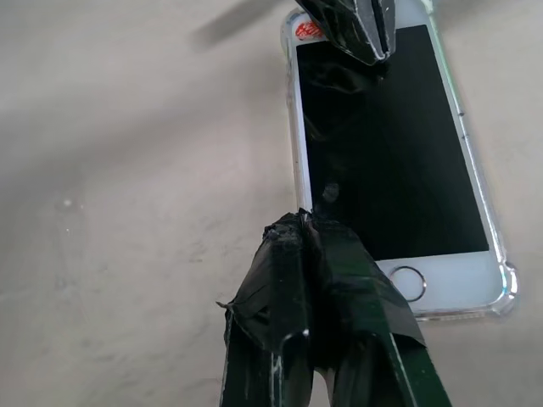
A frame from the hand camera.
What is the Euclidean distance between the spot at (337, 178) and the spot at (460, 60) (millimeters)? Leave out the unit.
68

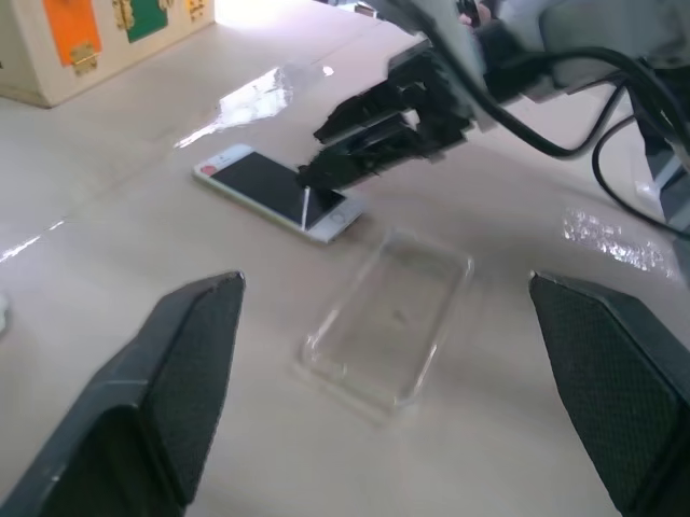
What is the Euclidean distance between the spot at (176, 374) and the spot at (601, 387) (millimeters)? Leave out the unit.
70

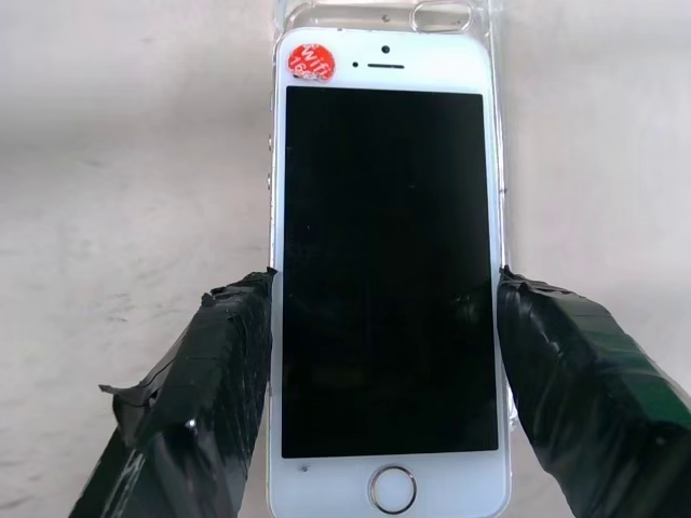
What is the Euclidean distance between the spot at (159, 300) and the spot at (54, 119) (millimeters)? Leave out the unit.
54

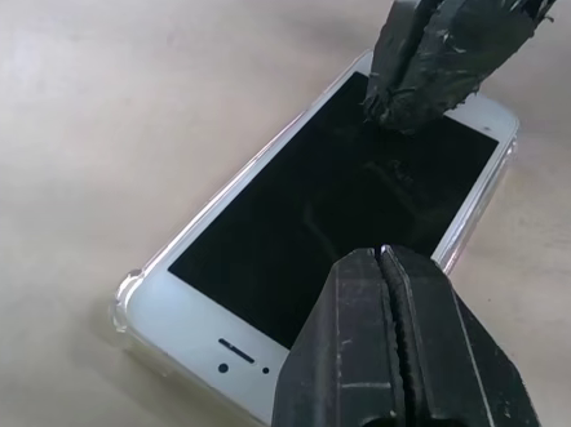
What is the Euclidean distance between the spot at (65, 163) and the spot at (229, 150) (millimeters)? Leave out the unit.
43

